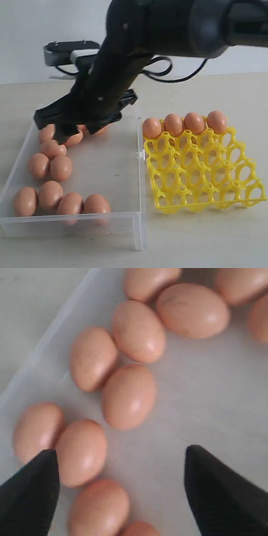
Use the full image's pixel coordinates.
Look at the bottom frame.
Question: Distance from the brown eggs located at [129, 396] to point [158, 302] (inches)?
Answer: 3.3

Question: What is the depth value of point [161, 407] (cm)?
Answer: 25.6

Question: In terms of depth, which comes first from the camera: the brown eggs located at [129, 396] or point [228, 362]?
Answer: brown eggs located at [129, 396]

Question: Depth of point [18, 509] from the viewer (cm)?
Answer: 7.6

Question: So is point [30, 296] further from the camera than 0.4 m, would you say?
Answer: No.

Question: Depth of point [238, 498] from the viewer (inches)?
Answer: 3.1

